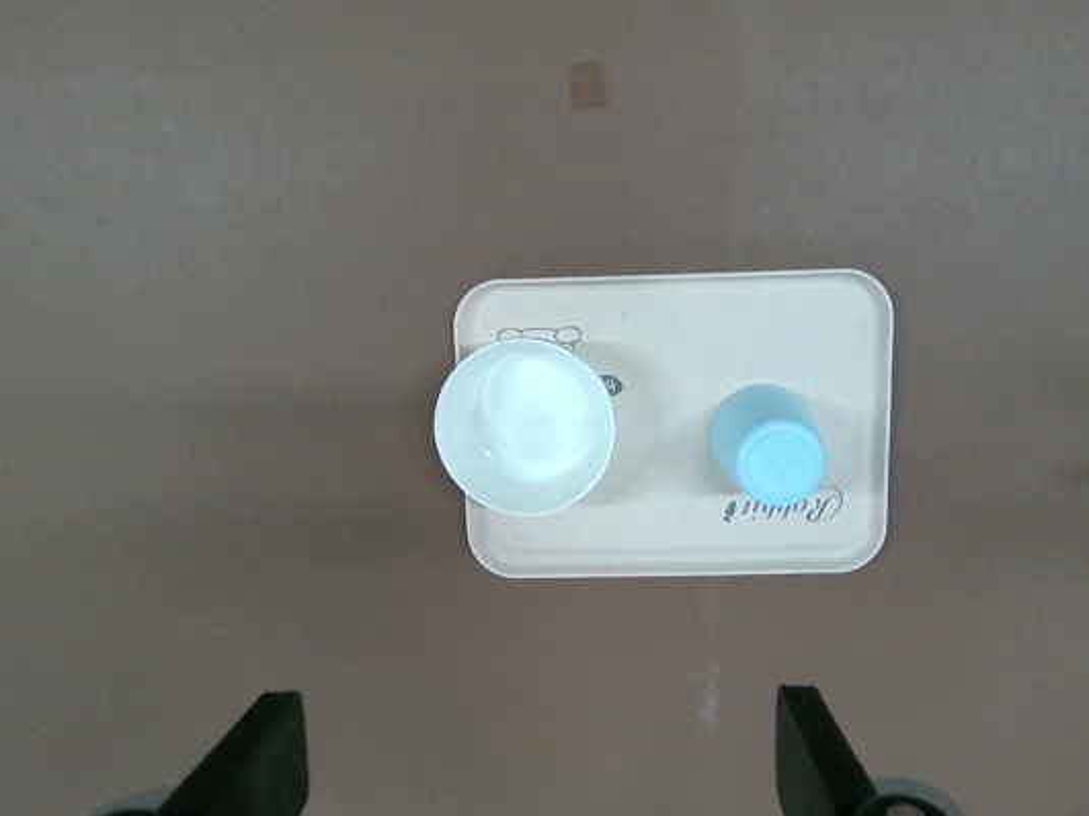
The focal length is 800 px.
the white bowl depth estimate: 56.5 centimeters
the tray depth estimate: 58.2 centimeters
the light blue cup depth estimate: 48.7 centimeters
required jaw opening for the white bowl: 12.0 centimeters
